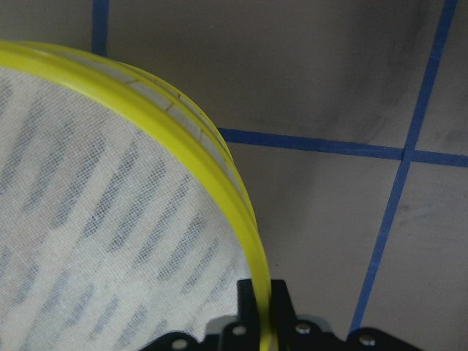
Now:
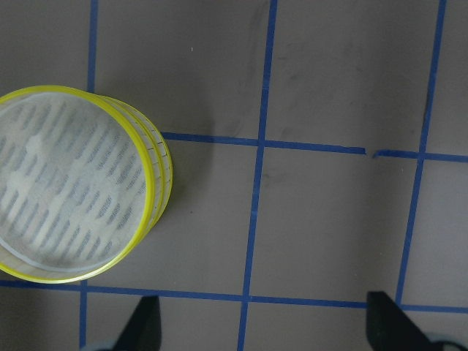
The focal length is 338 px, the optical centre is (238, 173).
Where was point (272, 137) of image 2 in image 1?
[427, 146]
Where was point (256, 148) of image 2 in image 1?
[398, 162]
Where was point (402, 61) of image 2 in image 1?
out of view
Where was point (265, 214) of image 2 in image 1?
[391, 266]
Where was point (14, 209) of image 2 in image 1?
out of view
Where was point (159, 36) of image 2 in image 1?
out of view
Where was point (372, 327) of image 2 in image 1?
on the gripper
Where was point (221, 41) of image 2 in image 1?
out of view
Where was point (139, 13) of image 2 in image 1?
out of view
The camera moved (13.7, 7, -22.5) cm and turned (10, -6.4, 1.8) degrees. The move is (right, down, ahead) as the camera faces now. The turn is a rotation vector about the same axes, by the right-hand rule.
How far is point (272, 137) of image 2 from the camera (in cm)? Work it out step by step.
Match in image 1: (427, 146)
Lens distortion: small
Without the rotation = (427, 146) rotated by (-10, 6.4, -1.8) degrees = (480, 198)
Parallax in x = 480 − 272 = 208 px
Pixels from centre = 480 − 238 = 242 px
Depth = (focal length × move right − pixels from centre × move ahead) / parallax = (338 × 13.7 − 242 × (-22.5)) / 208 = (4630.6 − (-5445)) / 208 = 10075.6 / 208 = 48.4 cm
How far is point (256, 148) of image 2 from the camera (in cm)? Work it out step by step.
Match in image 1: (398, 162)
Lens distortion: small
Without the rotation = (398, 162) rotated by (-10, 6.4, -1.8) degrees = (449, 217)
Parallax in x = 449 − 256 = 193 px
Pixels from centre = 449 − 238 = 211 px
Depth = (focal length × move right − pixels from centre × move ahead) / parallax = (338 × 13.7 − 211 × (-22.5)) / 193 = (4630.6 − (-4747.5)) / 193 = 9378.1 / 193 = 48.6 cm
